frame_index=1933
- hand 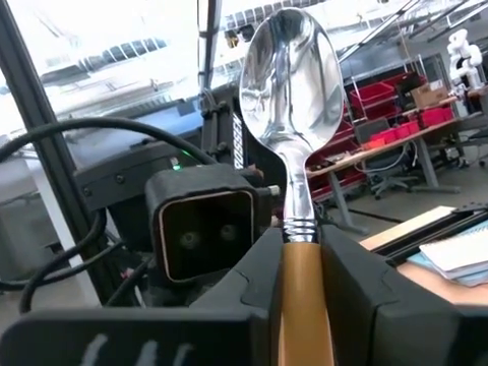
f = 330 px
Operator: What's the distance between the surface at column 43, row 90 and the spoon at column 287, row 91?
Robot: Around 0.48 metres.
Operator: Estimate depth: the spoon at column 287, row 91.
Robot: Around 0.13 metres.
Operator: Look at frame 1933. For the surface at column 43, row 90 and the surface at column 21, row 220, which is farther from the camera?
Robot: The surface at column 21, row 220.
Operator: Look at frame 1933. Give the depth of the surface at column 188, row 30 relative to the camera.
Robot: Around 4.14 metres.
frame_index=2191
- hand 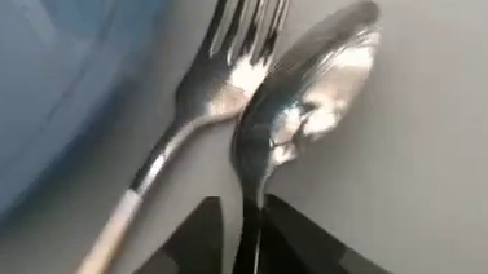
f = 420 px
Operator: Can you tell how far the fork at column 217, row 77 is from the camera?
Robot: Around 0.12 metres.
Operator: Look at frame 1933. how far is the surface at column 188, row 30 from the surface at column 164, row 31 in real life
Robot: Around 0.31 metres.
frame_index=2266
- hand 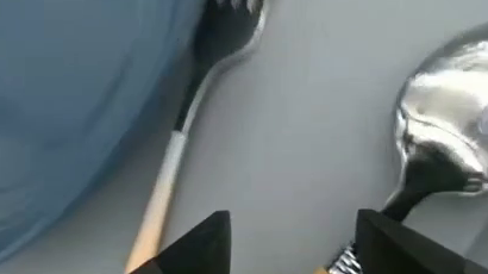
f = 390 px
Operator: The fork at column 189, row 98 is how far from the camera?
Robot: Around 0.15 metres.
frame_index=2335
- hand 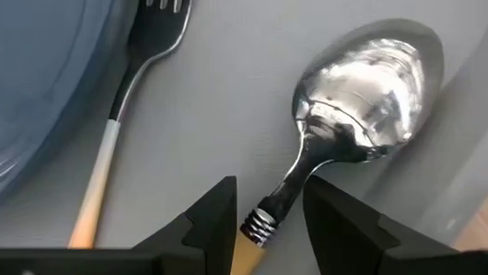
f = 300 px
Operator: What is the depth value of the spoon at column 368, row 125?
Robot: Around 0.09 metres.
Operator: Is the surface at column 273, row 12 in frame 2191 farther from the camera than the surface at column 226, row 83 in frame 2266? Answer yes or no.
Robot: No.
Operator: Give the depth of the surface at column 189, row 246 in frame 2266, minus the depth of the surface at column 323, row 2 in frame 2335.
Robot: -0.03 metres.
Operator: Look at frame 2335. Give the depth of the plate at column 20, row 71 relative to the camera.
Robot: Around 0.13 metres.
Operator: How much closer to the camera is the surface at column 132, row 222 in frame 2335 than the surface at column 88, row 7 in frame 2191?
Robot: 0.03 metres.
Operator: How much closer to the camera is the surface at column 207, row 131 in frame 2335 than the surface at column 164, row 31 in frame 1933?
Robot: 3.90 metres.
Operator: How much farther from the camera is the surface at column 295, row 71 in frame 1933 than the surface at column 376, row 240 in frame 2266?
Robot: 0.04 metres.
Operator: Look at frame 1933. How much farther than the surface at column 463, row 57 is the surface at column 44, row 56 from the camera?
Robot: Around 0.97 metres.
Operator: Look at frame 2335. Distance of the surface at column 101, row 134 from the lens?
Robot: Around 0.12 metres.
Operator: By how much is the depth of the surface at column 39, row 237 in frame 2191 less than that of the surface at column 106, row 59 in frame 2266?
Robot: 0.06 metres.
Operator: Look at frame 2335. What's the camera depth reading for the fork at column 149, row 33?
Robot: Around 0.12 metres.
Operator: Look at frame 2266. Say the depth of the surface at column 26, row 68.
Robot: Around 0.18 metres.
